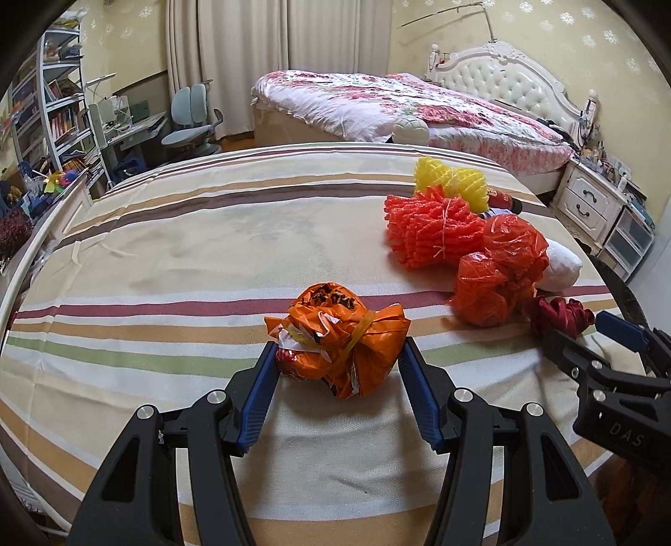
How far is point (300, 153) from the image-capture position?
33.1cm

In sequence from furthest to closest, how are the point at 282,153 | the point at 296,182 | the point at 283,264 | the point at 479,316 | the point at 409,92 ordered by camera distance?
the point at 409,92 > the point at 282,153 > the point at 296,182 > the point at 283,264 > the point at 479,316

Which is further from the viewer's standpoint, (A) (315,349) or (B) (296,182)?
(B) (296,182)

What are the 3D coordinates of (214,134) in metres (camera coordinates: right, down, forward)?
(-1.275, -1.524, 2.098)

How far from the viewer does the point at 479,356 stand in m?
0.130

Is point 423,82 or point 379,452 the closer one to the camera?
point 379,452

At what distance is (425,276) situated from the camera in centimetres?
17.1

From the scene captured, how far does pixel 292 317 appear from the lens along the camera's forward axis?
0.344ft

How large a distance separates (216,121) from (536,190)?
101.81 inches

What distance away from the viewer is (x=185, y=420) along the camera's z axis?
65 millimetres

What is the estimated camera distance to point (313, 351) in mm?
102

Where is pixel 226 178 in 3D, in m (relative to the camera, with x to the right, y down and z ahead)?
(-0.140, -0.130, 0.281)

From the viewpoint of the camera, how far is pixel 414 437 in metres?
0.102

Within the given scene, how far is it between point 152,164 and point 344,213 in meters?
2.726

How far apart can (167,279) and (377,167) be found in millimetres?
263

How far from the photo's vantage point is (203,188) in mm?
266
